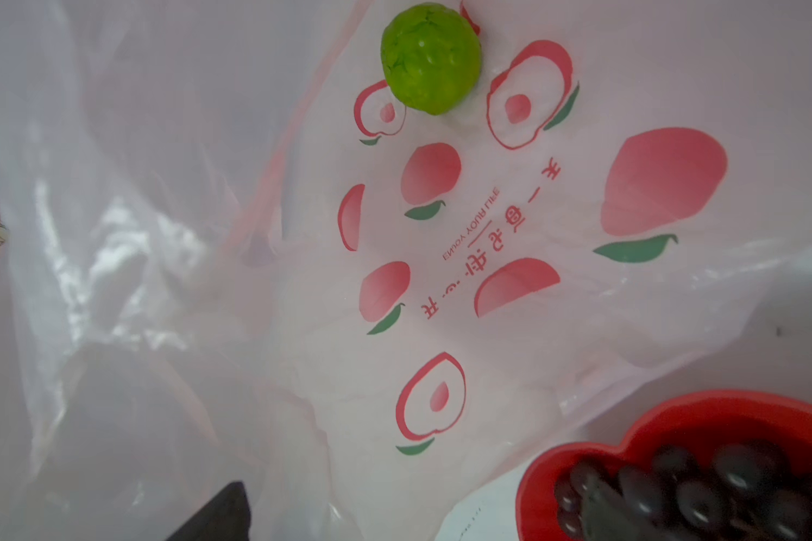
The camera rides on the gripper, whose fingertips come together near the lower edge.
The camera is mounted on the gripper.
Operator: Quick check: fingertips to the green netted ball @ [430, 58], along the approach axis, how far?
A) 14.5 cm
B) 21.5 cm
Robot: B
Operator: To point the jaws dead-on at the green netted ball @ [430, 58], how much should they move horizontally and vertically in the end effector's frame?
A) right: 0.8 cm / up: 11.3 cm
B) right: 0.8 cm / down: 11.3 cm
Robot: A
